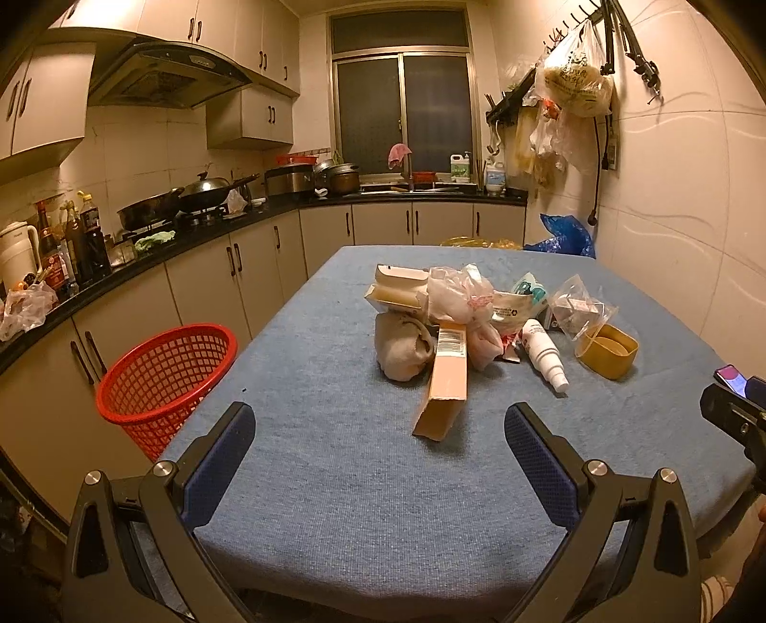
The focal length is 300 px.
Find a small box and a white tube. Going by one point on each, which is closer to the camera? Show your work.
Small box: at (443, 403), depth ≈ 17.9 cm
White tube: at (541, 349), depth ≈ 25.4 cm
Comparison: 17.9 < 25.4
Closer to the camera: small box
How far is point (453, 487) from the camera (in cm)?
16.0
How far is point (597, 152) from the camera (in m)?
0.65
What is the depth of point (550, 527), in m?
0.12
